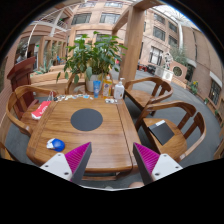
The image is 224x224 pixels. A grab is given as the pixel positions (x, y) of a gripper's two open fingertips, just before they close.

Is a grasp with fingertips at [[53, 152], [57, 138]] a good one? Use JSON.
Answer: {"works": true}

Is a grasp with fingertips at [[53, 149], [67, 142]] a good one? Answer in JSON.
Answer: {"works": false, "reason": "finger_hits_object"}

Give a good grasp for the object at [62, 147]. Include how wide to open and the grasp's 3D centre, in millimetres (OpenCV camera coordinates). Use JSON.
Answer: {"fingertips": [[57, 153], [62, 139]], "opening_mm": 87, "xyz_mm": [-264, 172, 356]}

